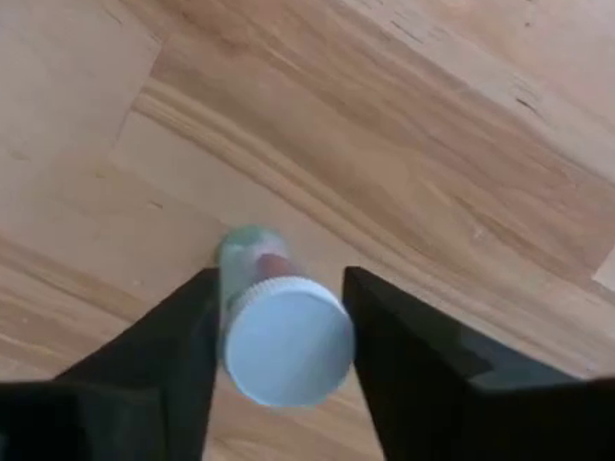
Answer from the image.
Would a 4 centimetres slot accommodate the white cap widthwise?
Yes

